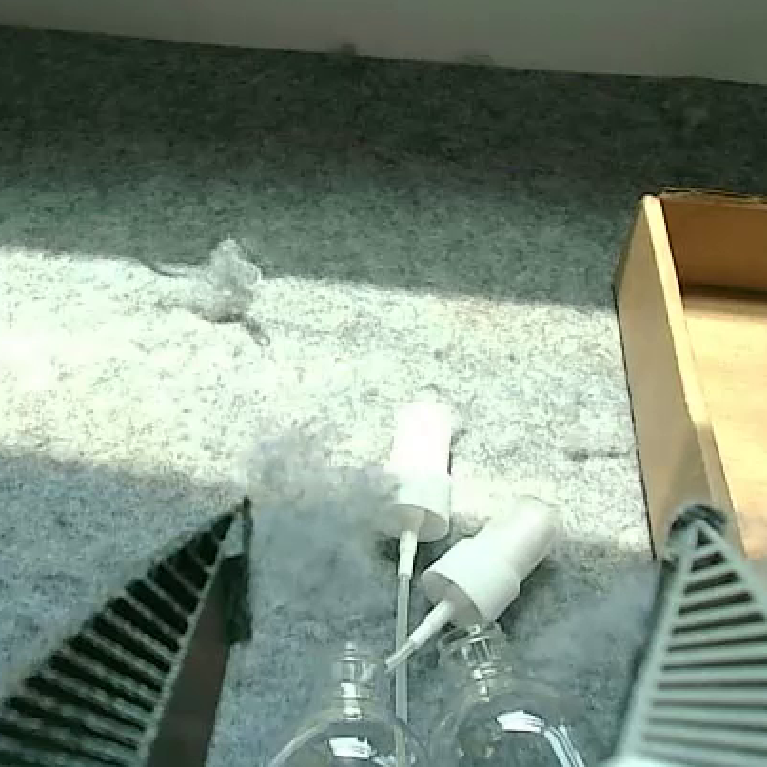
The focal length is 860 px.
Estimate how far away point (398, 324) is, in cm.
31.5
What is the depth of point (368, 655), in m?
0.240
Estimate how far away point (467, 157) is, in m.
0.371
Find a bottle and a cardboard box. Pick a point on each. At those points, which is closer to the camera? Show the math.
Bottle: at (507, 752), depth ≈ 21.4 cm
Cardboard box: at (752, 299), depth ≈ 31.9 cm
Comparison: 21.4 < 31.9
Closer to the camera: bottle
